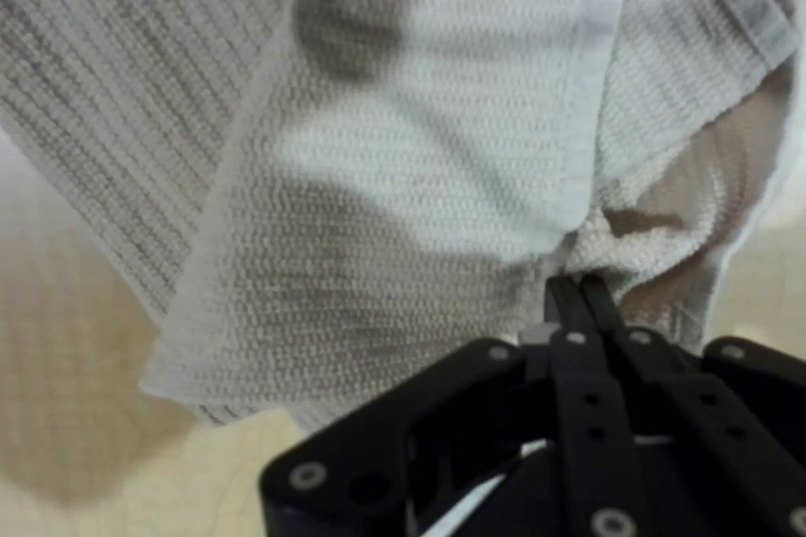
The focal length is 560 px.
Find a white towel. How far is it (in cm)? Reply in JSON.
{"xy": [397, 215], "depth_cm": 16.3}
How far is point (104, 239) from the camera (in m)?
0.177
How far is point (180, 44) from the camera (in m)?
0.163
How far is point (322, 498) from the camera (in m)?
0.082
